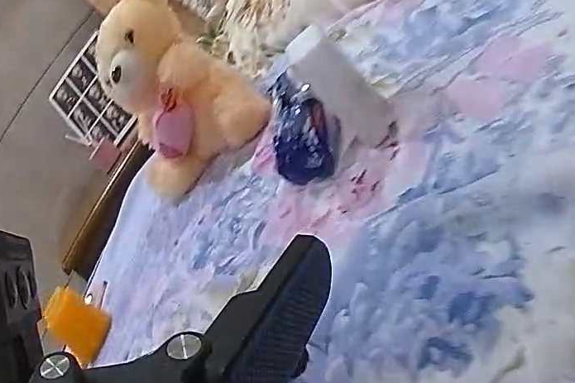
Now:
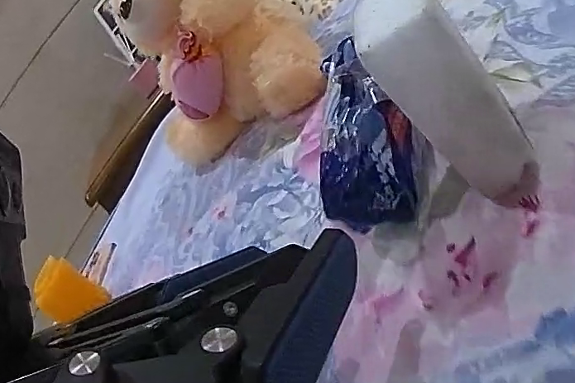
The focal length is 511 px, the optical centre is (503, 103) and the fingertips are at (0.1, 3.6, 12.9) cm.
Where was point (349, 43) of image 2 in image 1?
[285, 74]
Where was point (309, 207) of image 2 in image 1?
[267, 191]
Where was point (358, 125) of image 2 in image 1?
[294, 119]
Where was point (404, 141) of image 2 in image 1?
[322, 126]
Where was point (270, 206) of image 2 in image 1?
[239, 200]
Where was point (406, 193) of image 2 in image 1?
[326, 158]
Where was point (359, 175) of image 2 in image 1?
[297, 148]
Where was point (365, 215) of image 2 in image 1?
[303, 171]
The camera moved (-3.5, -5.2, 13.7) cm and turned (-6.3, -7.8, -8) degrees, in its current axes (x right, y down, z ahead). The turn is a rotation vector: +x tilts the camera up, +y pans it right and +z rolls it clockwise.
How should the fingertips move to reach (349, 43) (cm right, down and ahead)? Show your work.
Match in image 1: (285, 74)
Lens distortion: too large to triangulate
Estimated depth ≈ 23.9 cm
Right of the camera ≈ -7.5 cm
Down from the camera ≈ -2.9 cm
From the fingertips = (right, down, depth) − fingertips = (-7.5, -2.9, 23.9) − (0.1, 3.6, 12.9) = (-7.6, -6.5, 11.0) cm
Between the fingers? no
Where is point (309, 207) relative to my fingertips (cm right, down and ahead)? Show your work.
Match in image 1: (267, 191)
Lens distortion: significant, but it mostly cancels in the depth
Without the rotation = (267, 191) rotated by (6.3, 7.8, 8) degrees = (343, 104)
Shift in y = 104 − 207 = -103 px
Pixels from centre = 104 − 103 = 1 px
Depth = (focal length × move down − pixels from centre × move ahead) ÷ shift = (511 × (-5.2) − 1 × 13.7) ÷ (-103) = (-2657.2 − 13.7) ÷ (-103) = -2670.9 ÷ (-103) = 25.9 cm
Right of the camera ≈ -10.5 cm
Down from the camera ≈ 5.6 cm
From the fingertips = (right, down, depth) − fingertips = (-10.5, 5.6, 25.9) − (0.1, 3.6, 12.9) = (-10.6, 2.0, 13.0) cm
Between the fingers? no
